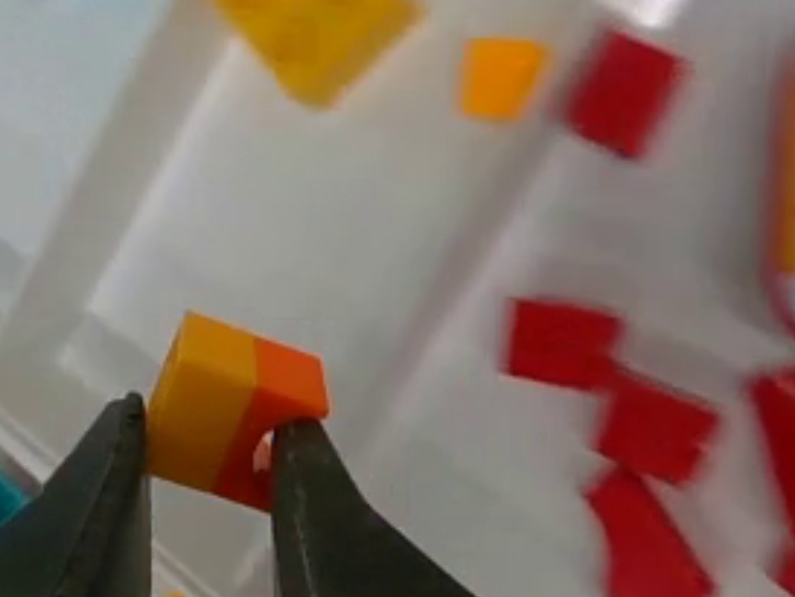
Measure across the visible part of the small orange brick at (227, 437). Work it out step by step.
Real span ≈ 2.1 cm
Edge pixels: (207, 493), (262, 340)
Apparent span = √((262 − 207)² + (493 − 340)²) = 163 px
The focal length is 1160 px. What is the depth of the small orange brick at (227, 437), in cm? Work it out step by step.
Distance = focal length × real span / apparent span = 1160 × 2.1 / 163 = 14.9 cm
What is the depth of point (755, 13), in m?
0.220
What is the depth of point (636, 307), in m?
0.233
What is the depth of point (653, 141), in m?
0.230
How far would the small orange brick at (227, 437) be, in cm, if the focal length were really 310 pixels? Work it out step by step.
Distance = focal length × real span / apparent span = 310 × 2.1 / 163 = 4.0 cm
